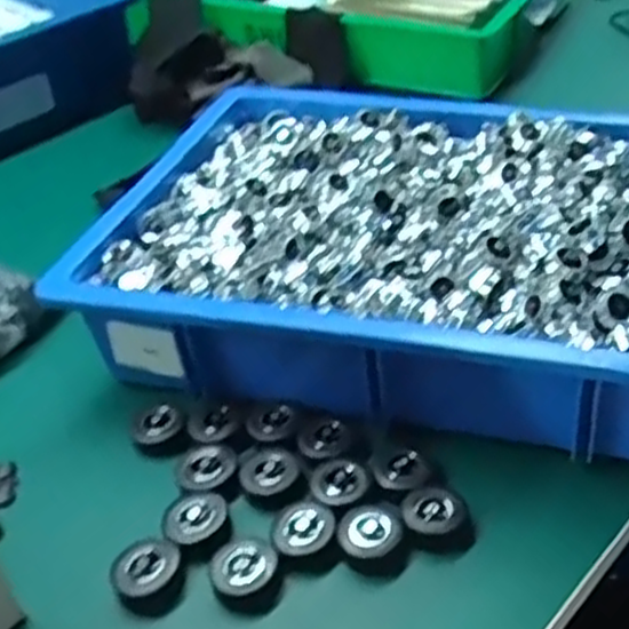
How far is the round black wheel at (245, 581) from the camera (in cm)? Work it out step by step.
Endpoints: (247, 538), (247, 614)
True span ≈ 4.2 cm
Span in pixels = 614 - 538 = 76 px
Focal length ≈ 860 px
Distance = focal length · true span / span in pixels = 860 · 4.2 / 76 = 47.5 cm
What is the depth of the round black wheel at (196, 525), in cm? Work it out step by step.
Endpoints: (161, 526), (231, 526)
True span ≈ 4.1 cm
Span in pixels = 231 - 161 = 70 px
Distance = focal length · true span / span in pixels = 860 · 4.1 / 70 = 50.4 cm
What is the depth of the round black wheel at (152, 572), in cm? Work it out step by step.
Endpoints: (150, 537), (150, 616)
True span ≈ 4.4 cm
Span in pixels = 616 - 537 = 79 px
Distance = focal length · true span / span in pixels = 860 · 4.4 / 79 = 47.9 cm
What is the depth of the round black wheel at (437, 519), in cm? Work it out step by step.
Endpoints: (402, 520), (471, 521)
True span ≈ 4.1 cm
Span in pixels = √((471 - 402)² + (521 - 520)²) = 69 px
Distance = focal length · true span / span in pixels = 860 · 4.1 / 69 = 51.1 cm
